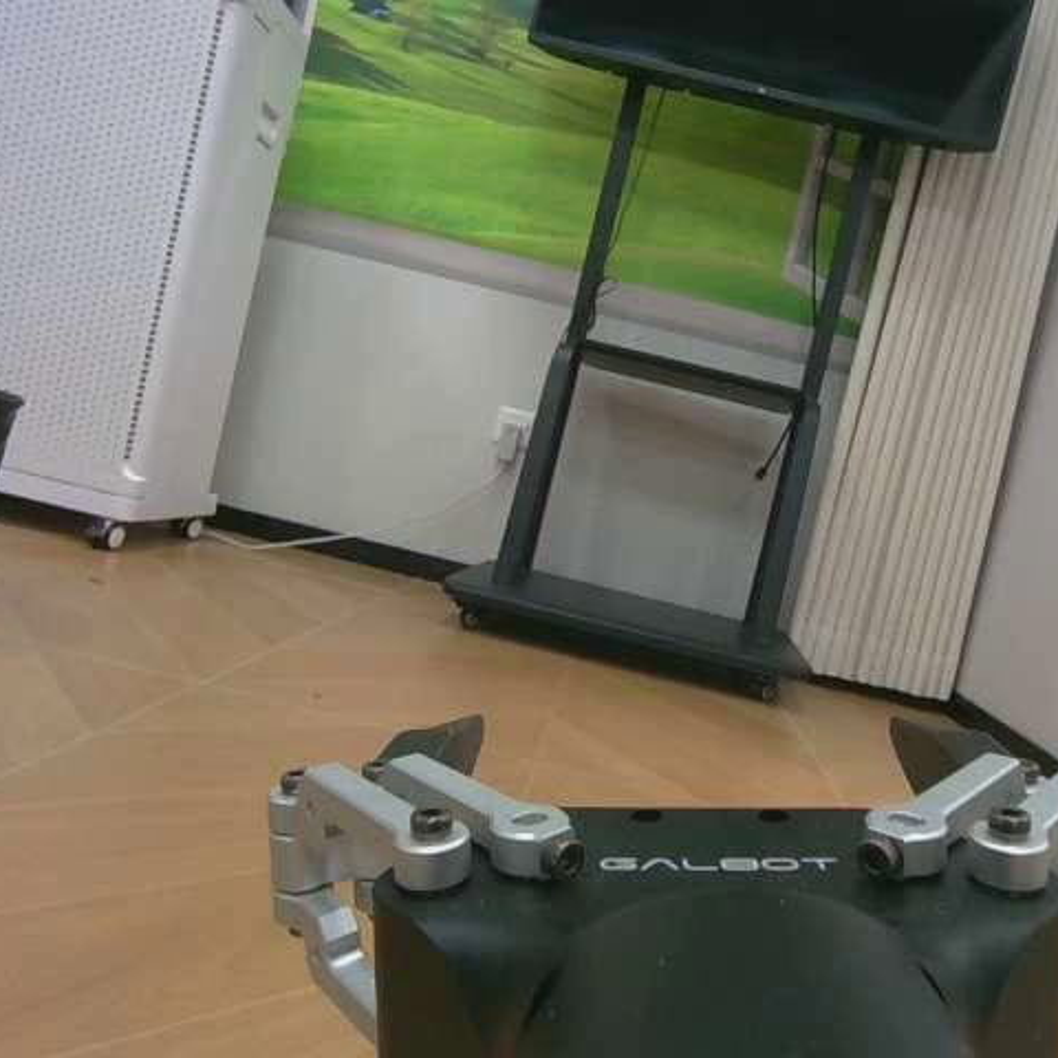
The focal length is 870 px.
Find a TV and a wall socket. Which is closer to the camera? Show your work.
TV: pixel (913, 71), depth ≈ 170.4 cm
Wall socket: pixel (512, 424), depth ≈ 199.0 cm
Compare the depths: 170.4 < 199.0
Closer to the camera: TV
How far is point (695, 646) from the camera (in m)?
1.563
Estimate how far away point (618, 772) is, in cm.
104.6
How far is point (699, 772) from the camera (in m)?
1.121
